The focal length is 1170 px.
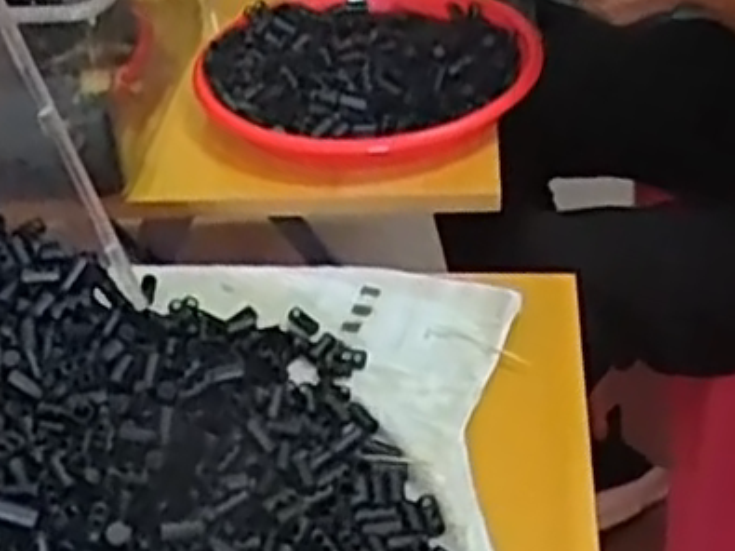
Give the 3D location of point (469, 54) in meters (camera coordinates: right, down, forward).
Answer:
(0.071, -0.154, 0.824)

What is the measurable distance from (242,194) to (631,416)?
20.49 inches

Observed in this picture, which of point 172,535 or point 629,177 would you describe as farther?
point 629,177

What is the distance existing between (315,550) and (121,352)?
13.0cm

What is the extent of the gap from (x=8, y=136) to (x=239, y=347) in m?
0.242

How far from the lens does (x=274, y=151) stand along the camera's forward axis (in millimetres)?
757

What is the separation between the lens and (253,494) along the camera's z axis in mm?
521

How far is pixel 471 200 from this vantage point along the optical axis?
73.7cm

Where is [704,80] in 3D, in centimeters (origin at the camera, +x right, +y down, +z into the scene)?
(24.9, -14.4, 87.5)

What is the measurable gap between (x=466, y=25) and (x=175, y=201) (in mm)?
265

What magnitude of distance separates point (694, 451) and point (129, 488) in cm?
66.2

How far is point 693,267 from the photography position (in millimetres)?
826

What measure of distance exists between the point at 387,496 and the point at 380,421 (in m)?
0.051

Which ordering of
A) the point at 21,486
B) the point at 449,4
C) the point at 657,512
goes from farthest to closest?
the point at 657,512, the point at 449,4, the point at 21,486

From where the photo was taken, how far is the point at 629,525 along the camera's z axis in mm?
1052

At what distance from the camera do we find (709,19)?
2.572 ft

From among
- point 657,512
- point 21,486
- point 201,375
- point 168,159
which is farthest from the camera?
point 657,512

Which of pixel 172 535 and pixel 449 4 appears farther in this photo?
pixel 449 4

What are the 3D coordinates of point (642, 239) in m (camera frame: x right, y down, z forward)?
(0.192, -0.025, 0.823)

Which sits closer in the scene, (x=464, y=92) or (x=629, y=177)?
(x=464, y=92)

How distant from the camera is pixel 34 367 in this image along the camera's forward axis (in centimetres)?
53.5

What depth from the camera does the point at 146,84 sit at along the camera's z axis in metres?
0.879

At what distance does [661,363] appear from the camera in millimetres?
843
